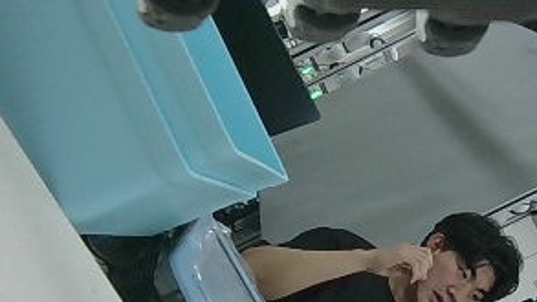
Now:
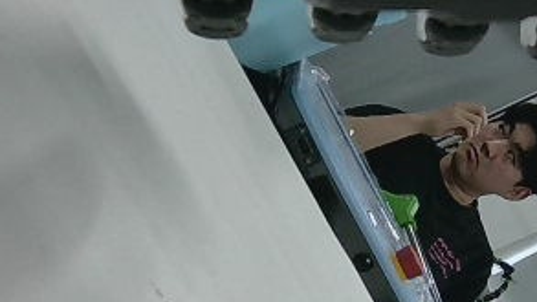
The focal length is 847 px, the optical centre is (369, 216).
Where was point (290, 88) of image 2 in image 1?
[170, 253]
